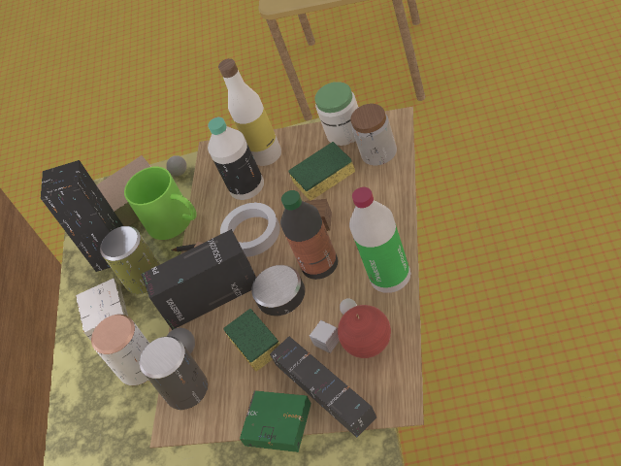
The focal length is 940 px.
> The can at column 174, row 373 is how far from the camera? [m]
1.41
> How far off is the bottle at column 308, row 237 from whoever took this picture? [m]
1.50
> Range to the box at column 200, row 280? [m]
1.54
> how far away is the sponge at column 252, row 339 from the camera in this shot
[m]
1.50
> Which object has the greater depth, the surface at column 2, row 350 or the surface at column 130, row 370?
surface at column 2, row 350
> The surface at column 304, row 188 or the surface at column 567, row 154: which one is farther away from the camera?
surface at column 567, row 154
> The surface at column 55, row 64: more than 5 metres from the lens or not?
No.
